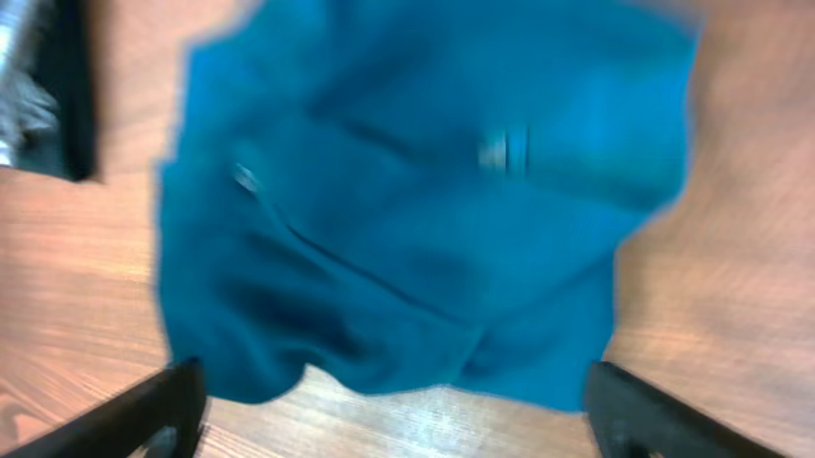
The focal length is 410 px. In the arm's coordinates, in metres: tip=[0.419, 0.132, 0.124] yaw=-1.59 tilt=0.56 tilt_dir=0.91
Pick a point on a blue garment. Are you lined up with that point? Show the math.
Blue garment: at (375, 262)
Spot straight below the gripper: (513, 277)
Error right in the picture ≈ -0.077 m
Error up in the picture ≈ 0.001 m
Picture right, in the arm's axes = (cos(yaw), sin(yaw)) = (cos(-1.59), sin(-1.59)) = (-0.019, -1.000)
Picture up, in the arm's axes = (-sin(yaw), cos(yaw)) = (1.000, -0.019)
Move = error right * picture right + error up * picture up = -0.077 * (-0.019, -1.000) + 0.001 * (1.000, -0.019) = (0.002, 0.077) m
New position = tip + move = (0.419, 0.132) + (0.002, 0.077) = (0.421, 0.209) m
Distance to move = sqrt(0.002^2 + 0.077^2) = 0.077 m
Lined up (within 0.02 m)? 0.077 >= 0.02, so no
